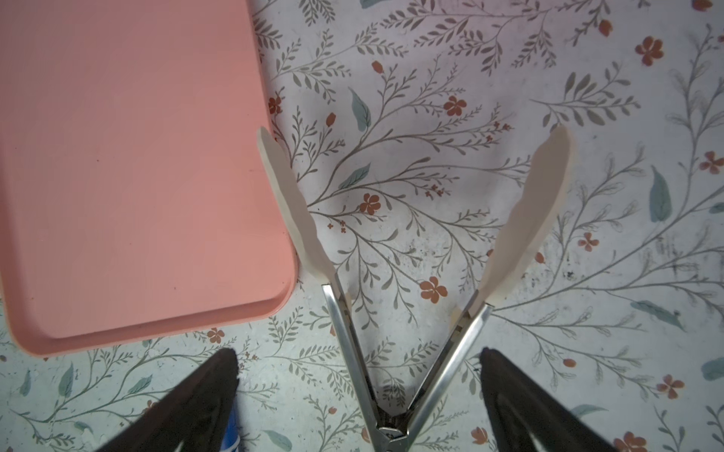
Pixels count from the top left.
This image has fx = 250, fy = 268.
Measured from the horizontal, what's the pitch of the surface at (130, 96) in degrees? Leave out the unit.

1

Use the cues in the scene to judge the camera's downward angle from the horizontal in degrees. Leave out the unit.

83

